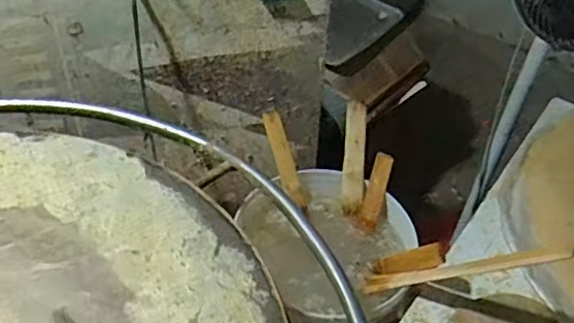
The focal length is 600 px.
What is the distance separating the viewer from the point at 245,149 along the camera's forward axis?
1.108 metres

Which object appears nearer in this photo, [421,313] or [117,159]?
[117,159]

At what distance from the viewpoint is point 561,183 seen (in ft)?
3.103

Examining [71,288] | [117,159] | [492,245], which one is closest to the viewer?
[71,288]

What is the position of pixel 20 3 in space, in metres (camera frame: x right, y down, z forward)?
(-0.380, -0.223, 0.900)

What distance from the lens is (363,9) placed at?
1588mm

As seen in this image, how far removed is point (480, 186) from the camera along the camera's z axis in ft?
4.810

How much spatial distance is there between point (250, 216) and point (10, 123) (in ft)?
1.365

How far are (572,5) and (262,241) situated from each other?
66.4 cm

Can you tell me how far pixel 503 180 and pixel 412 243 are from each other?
0.184 metres

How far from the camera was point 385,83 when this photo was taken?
156.6 centimetres

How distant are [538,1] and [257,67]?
511mm

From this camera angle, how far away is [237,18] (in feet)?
3.161

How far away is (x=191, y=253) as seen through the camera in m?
0.646

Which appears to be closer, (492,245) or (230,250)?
(230,250)

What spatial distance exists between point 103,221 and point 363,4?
3.684 feet

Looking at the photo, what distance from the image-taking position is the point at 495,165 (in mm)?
1408

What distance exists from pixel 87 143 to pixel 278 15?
0.381 m

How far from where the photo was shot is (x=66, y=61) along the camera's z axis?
959 mm

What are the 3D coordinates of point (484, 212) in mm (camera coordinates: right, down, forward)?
(329, 84, 965)

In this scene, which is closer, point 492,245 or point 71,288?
point 71,288

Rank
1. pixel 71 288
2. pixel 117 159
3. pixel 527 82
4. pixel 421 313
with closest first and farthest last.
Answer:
pixel 71 288 < pixel 117 159 < pixel 421 313 < pixel 527 82

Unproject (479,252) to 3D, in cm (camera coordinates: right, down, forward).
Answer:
(31.6, 14.9, 94.9)
